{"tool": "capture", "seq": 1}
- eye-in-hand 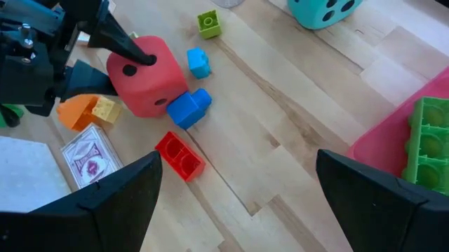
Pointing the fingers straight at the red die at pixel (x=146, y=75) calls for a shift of 10.4cm to the left and 1.4cm up.
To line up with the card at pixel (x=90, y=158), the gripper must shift left.
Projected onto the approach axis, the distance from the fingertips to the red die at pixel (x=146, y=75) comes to 18.3cm.
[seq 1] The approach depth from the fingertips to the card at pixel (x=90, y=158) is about 20.2cm.
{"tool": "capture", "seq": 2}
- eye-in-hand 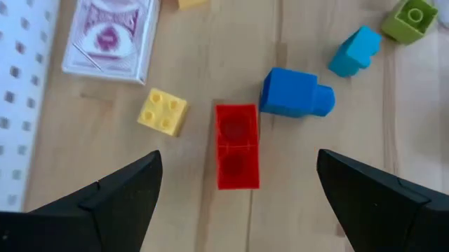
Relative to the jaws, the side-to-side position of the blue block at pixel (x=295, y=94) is 4.7cm to the right.
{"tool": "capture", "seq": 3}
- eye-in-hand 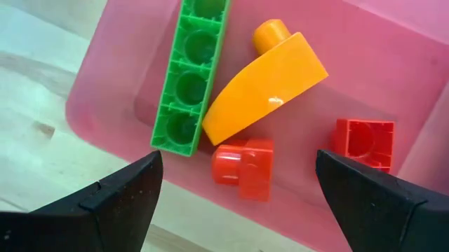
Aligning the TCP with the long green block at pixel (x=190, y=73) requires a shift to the left.
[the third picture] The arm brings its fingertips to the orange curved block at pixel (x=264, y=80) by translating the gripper 1.8cm to the right, 2.9cm up and 6.5cm forward.
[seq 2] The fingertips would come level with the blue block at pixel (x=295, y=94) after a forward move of 8.4cm.
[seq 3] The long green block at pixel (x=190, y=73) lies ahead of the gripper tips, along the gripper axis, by 7.4cm.
